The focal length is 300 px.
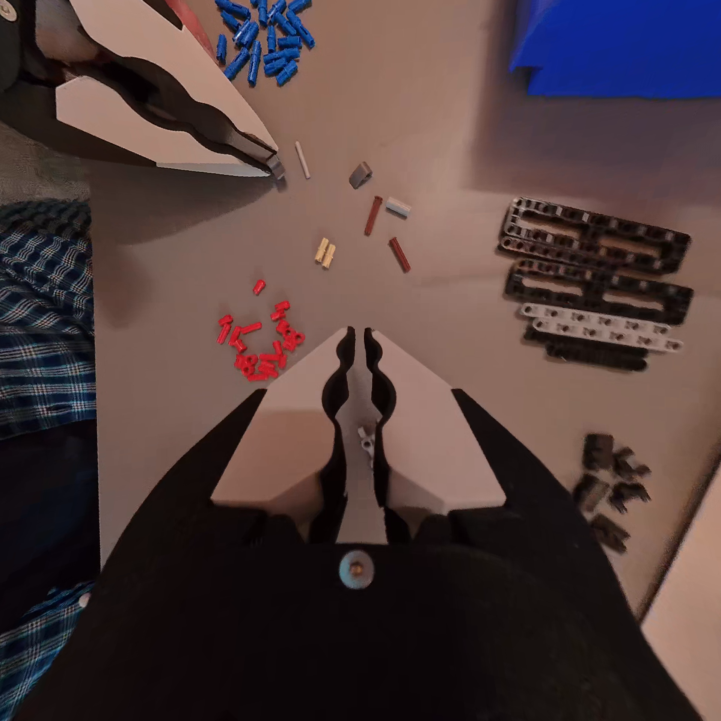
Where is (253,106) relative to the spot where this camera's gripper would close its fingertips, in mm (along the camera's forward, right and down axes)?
(55, -74, -160)

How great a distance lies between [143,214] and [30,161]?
1408 mm

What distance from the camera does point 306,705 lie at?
1.46 inches

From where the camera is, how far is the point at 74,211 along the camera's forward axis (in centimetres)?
32.7

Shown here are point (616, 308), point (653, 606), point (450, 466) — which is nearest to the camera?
point (450, 466)

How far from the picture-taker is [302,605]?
0.045m

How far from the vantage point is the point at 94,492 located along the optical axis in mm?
280

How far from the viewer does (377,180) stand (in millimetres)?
204

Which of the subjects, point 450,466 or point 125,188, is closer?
point 450,466

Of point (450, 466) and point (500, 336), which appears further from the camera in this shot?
point (500, 336)

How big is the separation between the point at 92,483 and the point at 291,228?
292mm

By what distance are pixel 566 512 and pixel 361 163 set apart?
22.1cm

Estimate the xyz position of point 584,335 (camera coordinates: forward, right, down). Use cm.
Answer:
(19.1, 14.2, -1.6)

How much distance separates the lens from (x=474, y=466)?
0.233 ft

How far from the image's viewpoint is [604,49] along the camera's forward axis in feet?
0.479

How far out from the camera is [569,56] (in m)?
0.151

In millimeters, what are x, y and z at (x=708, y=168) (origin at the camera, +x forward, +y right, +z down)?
(179, 206, -114)

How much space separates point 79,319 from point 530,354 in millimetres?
400

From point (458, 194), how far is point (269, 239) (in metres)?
0.133

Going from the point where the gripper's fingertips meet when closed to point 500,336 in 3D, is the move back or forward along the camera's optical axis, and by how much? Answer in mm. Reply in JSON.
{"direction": "forward", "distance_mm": 53}

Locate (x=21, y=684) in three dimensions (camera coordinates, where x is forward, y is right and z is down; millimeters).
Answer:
(235, -264, 252)

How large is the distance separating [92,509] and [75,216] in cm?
29.9

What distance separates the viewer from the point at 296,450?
75mm

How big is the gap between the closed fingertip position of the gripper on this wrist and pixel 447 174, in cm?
12.9

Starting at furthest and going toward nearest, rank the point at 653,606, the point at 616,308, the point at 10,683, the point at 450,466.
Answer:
the point at 10,683 > the point at 653,606 > the point at 616,308 > the point at 450,466

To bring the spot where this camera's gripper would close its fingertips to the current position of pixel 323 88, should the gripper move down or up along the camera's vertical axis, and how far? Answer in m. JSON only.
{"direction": "up", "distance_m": 0.166}

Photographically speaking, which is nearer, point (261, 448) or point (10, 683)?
point (261, 448)
